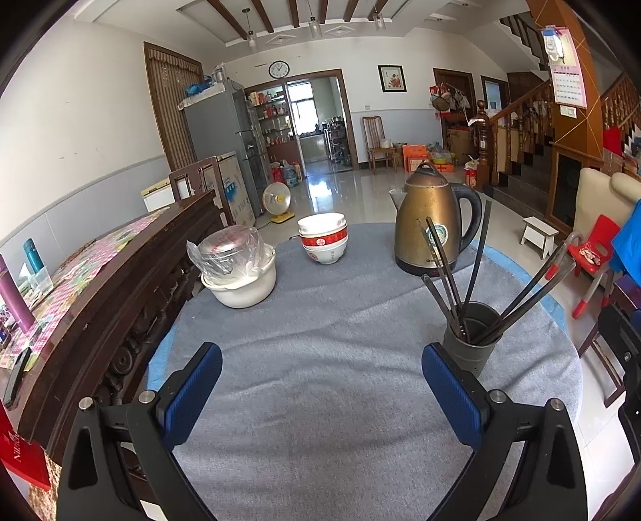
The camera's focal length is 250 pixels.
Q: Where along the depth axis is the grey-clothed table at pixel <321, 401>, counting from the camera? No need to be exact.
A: 0.3 m.
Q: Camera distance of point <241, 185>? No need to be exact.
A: 2.4 m.
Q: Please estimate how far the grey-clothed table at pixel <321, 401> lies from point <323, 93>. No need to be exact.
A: 4.9 m.
